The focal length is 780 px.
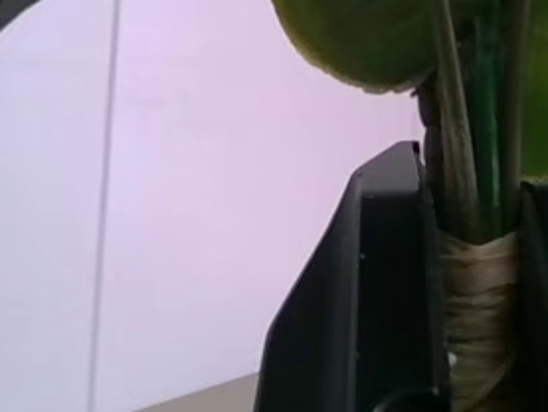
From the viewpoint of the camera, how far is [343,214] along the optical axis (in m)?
0.080

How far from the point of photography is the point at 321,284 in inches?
2.80

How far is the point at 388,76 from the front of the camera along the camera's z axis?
3.21 inches

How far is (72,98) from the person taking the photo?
653 mm

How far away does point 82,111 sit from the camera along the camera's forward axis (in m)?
0.662

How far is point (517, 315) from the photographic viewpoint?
0.246ft

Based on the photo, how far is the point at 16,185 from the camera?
64.2 centimetres

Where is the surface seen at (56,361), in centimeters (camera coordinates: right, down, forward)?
(-17.9, 12.8, 69.8)

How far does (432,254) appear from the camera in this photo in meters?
0.071

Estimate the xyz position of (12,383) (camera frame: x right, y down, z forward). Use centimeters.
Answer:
(-20.7, 14.0, 67.7)

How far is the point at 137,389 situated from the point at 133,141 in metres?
0.231

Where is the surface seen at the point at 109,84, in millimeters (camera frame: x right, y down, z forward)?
(-137, -104, 672)

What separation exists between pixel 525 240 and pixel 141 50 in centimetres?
64.0

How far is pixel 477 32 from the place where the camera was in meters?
0.075

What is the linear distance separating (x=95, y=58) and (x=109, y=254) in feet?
0.560

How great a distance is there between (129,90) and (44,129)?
0.263 feet
